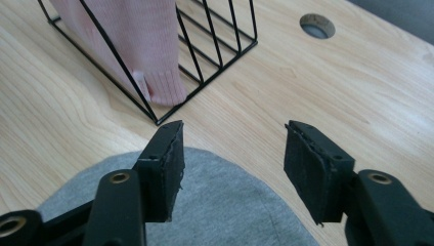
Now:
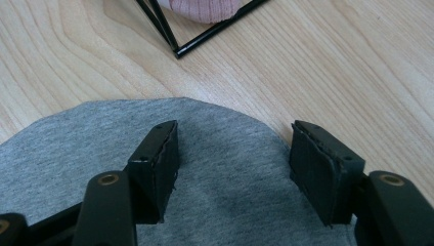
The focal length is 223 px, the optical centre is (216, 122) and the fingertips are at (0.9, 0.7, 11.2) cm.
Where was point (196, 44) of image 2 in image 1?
[166, 117]
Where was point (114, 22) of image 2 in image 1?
[117, 111]
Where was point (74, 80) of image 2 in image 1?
[96, 146]
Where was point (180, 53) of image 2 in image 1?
[159, 123]
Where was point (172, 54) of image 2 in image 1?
[154, 124]
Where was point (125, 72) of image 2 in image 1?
[127, 138]
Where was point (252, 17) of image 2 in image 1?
[195, 99]
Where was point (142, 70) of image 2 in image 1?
[138, 135]
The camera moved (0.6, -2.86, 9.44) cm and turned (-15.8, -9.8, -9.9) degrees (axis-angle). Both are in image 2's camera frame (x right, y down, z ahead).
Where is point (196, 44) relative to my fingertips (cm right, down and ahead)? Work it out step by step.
Same point in image 1: (166, 117)
Lens distortion: small
Without the rotation = (166, 117) rotated by (15.8, 9.8, 9.9) degrees = (211, 49)
Parallax in x = 211 − 196 = 15 px
Pixels from centre = 211 − 216 = -5 px
Depth = (focal length × move right − pixels from centre × move ahead) / parallax = (223 × 0.6 − (-5) × 9.44) / 15 = (133.8 − (-47.2)) / 15 = 181 / 15 = 12.1 cm
Right of the camera = (x − centre x) × depth / focal length = (196 − 216) × 12.1 / 223 = -1.1 cm
Down from the camera = (y − centre y) × depth / focal length = (44 − 122) × 12.1 / 223 = -4.2 cm
Offset = (right, down, depth) − fingertips = (-1.1, -4.2, 12.1) − (0.9, 0.7, 11.2) = (-2.0, -4.9, 0.9) cm
Is that point where the fingertips would close? no
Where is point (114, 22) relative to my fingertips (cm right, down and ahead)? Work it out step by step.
Same point in image 1: (117, 111)
Lens distortion: small
Without the rotation = (117, 111) rotated by (15.8, 9.8, 9.9) degrees = (164, 35)
Parallax in x = 164 − 114 = 50 px
Pixels from centre = 164 − 216 = -52 px
Depth = (focal length × move right − pixels from centre × move ahead) / parallax = (223 × 0.6 − (-52) × 9.44) / 50 = (133.8 − (-490.88)) / 50 = 624.68 / 50 = 12.5 cm
Right of the camera = (x − centre x) × depth / focal length = (114 − 216) × 12.5 / 223 = -5.7 cm
Down from the camera = (y − centre y) × depth / focal length = (22 − 122) × 12.5 / 223 = -5.6 cm
Offset = (right, down, depth) − fingertips = (-5.7, -5.6, 12.5) − (0.9, 0.7, 11.2) = (-6.6, -6.3, 1.3) cm
Is that point where the fingertips would close? no
